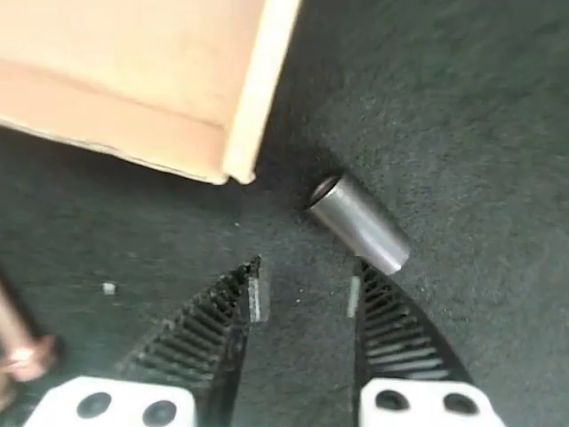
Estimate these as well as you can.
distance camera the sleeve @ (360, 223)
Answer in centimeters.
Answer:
13.2 cm.
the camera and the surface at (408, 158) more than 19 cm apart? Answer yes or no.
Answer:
No.
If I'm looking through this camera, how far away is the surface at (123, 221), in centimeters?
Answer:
15.0 cm.
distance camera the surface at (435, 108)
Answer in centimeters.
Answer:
12.6 cm.
